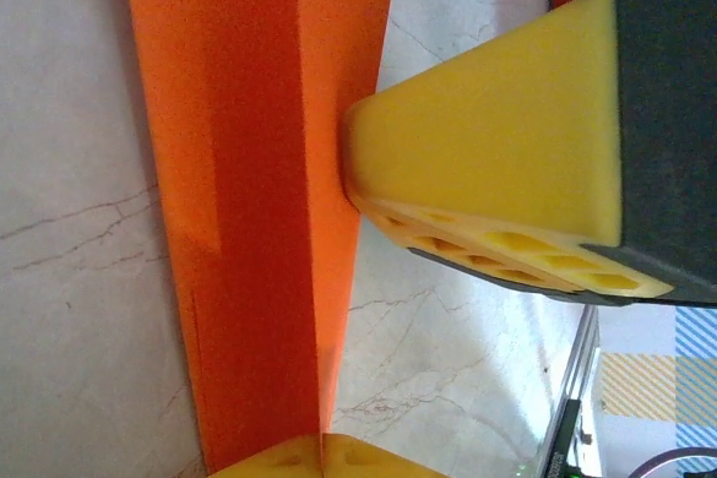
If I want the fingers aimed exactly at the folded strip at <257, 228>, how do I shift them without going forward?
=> Left: 1.1 centimetres / up: 4.5 centimetres.
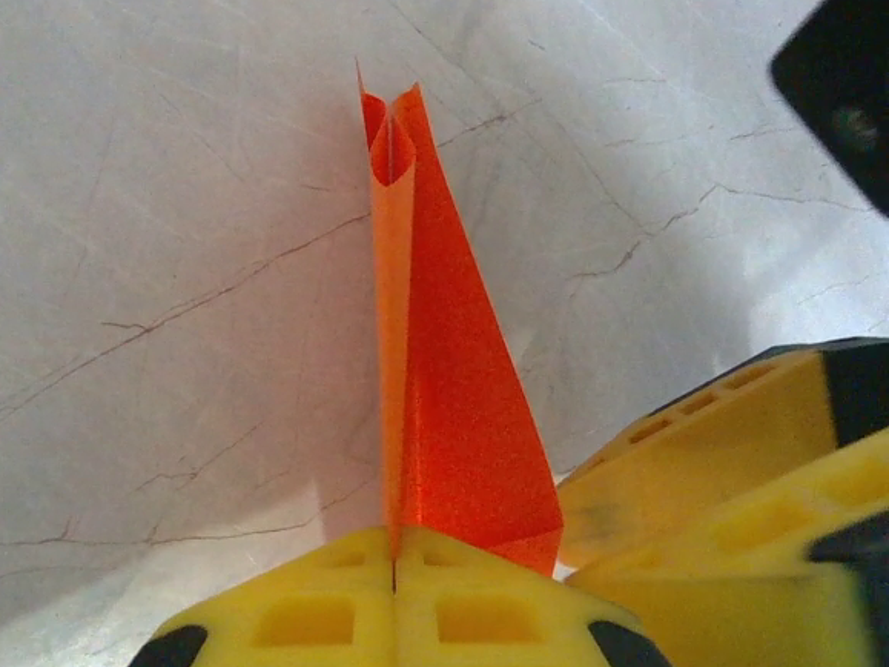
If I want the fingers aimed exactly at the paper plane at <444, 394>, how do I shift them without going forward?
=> Right: 1.0 centimetres / up: 0.8 centimetres.
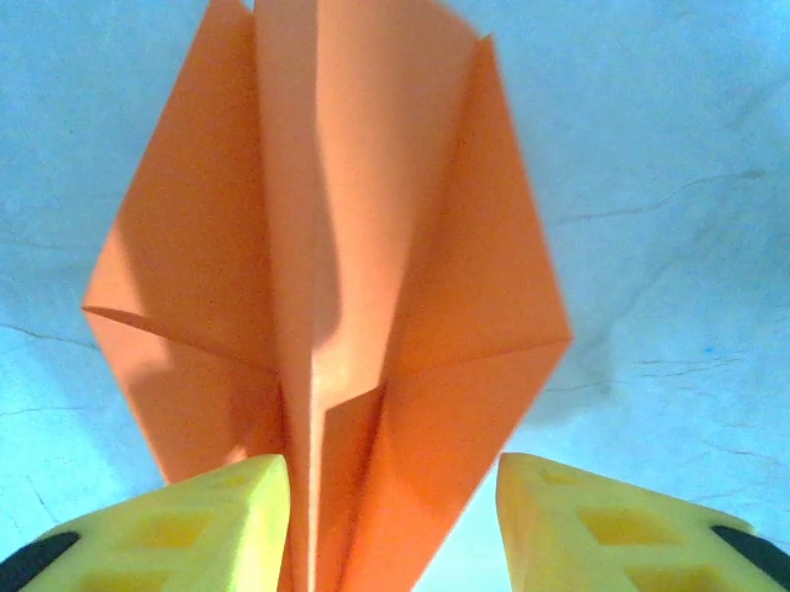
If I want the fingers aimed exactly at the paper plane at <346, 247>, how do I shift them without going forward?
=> Left: 1.0 centimetres / up: 3.5 centimetres.
